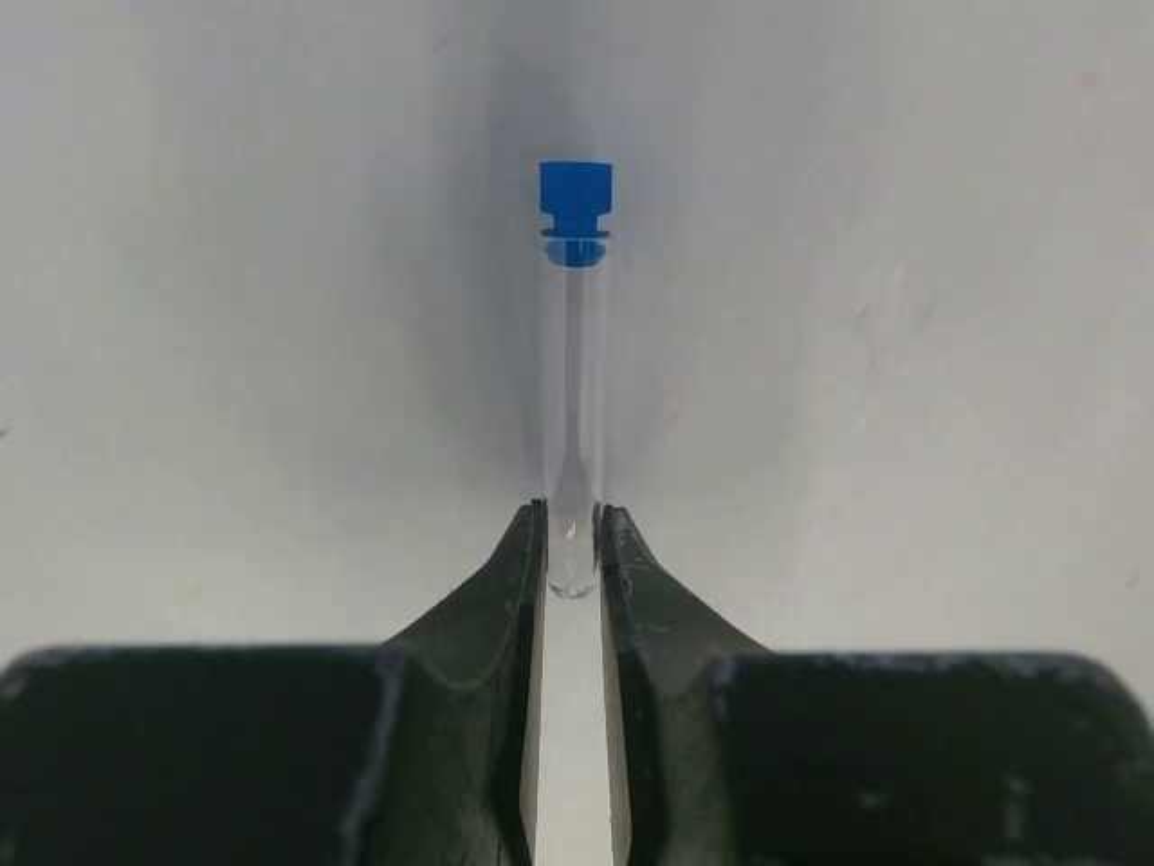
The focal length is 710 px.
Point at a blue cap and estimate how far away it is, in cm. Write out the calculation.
Position in the image: (574, 188)
Edge pixels: (576, 161), (576, 239)
Size in pixels = 239 - 161 = 78 px
True size ≈ 1.3 cm
Distance = focal length × true size / size in pixels = 710 × 1.3 / 78 = 11.8 cm
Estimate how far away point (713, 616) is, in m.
0.088
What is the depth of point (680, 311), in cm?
14.0
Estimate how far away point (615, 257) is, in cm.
13.7
